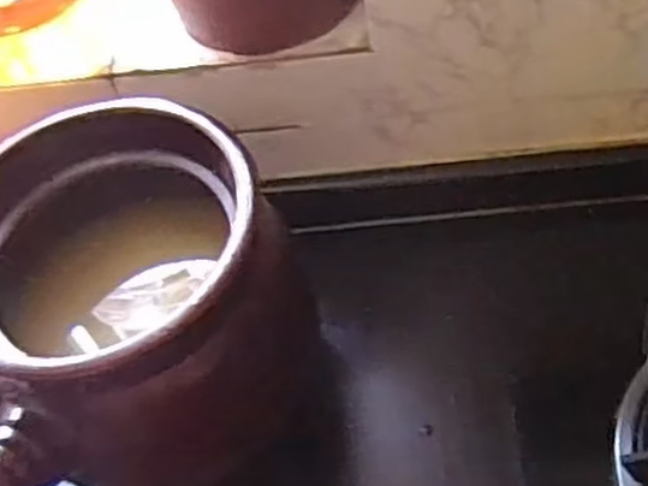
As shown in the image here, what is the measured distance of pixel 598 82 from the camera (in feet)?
2.10

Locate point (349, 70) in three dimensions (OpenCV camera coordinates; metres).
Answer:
(0.021, -0.127, 0.642)

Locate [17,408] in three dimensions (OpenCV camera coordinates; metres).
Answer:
(-0.168, 0.091, 0.513)

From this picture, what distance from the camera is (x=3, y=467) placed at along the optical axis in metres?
0.49

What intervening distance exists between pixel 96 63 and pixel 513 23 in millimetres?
300

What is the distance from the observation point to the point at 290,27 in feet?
2.02

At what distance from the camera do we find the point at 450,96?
66.0 centimetres

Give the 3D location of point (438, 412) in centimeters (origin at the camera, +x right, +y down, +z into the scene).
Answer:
(8.7, 12.4, 64.9)

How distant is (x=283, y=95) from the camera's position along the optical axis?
0.66m

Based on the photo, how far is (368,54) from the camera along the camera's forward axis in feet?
2.07

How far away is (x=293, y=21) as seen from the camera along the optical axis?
0.61m

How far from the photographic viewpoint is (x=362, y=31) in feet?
2.02

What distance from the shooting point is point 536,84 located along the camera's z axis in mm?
647
